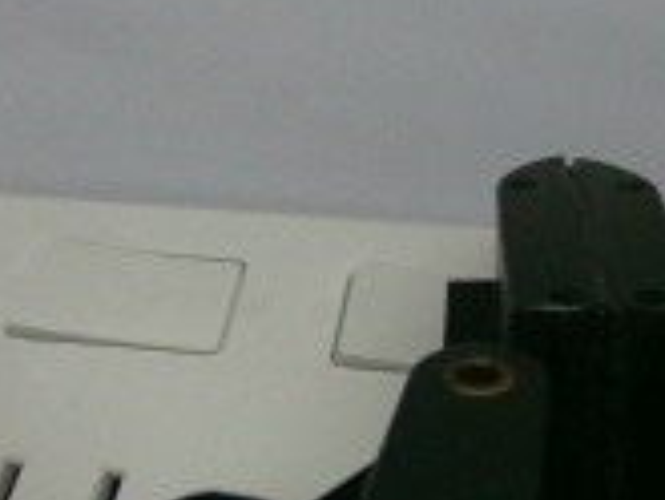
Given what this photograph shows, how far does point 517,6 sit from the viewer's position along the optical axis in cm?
17.4

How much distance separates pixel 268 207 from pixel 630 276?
89 mm

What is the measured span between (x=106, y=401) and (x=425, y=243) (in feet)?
0.14

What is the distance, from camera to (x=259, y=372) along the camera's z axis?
0.11 metres

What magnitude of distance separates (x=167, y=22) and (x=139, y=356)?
0.306 ft

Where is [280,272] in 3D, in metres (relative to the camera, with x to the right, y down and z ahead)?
(-0.006, 0.003, 0.121)

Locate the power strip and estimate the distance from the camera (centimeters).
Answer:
(139, 300), 12.3 centimeters

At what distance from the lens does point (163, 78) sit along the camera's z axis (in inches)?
7.07

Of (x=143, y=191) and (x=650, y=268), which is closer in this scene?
(x=650, y=268)

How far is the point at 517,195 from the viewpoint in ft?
0.32

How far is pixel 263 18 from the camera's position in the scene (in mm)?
184

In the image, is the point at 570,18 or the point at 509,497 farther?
the point at 570,18

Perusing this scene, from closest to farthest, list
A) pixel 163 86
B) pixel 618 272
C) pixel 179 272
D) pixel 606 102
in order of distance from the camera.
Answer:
1. pixel 618 272
2. pixel 179 272
3. pixel 606 102
4. pixel 163 86

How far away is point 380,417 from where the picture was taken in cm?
10.8

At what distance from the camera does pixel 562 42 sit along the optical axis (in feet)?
0.55

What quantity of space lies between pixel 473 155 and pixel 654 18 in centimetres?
5.0

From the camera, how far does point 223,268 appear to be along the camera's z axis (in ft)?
0.41

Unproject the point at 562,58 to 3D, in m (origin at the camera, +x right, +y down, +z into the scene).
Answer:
(0.045, -0.037, 0.165)
